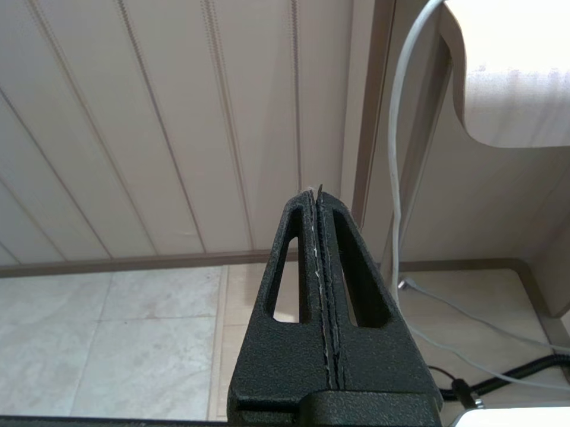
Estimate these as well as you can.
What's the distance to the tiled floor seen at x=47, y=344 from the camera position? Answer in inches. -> 38.7 in.
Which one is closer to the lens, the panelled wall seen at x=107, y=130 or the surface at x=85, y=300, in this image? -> The panelled wall seen at x=107, y=130.
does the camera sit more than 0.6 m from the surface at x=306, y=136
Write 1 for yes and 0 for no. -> 1
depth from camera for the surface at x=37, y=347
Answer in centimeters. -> 98.0 cm.
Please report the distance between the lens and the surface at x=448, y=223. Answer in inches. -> 37.3 in.
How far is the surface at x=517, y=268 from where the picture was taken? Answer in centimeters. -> 104.8 cm.
